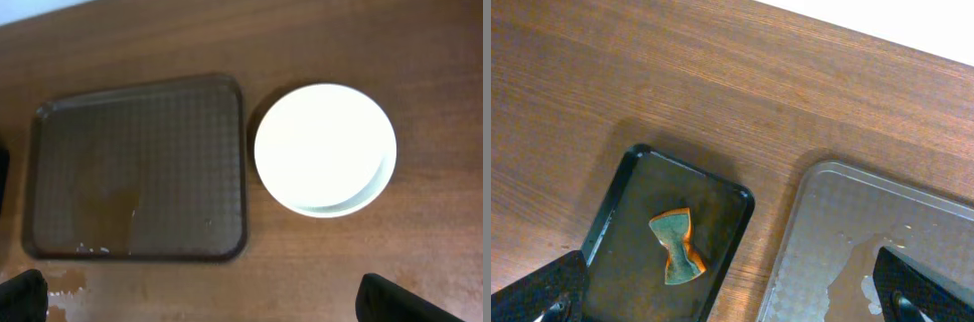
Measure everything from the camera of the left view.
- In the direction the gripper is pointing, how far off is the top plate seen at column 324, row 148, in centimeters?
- 37.3 cm.
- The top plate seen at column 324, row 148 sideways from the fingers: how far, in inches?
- Right by 7.0 in.
